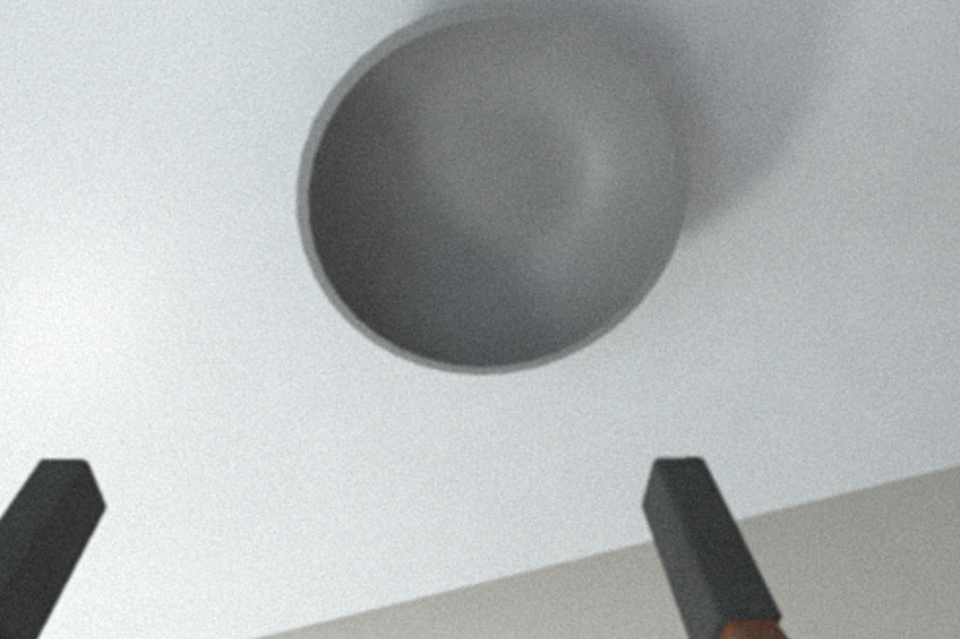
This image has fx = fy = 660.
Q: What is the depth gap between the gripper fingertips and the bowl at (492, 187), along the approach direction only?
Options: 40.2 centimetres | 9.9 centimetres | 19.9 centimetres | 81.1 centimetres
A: 9.9 centimetres
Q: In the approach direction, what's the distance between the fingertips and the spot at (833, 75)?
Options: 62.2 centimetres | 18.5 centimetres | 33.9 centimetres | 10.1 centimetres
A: 10.1 centimetres
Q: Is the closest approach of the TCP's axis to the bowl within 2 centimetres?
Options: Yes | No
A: No
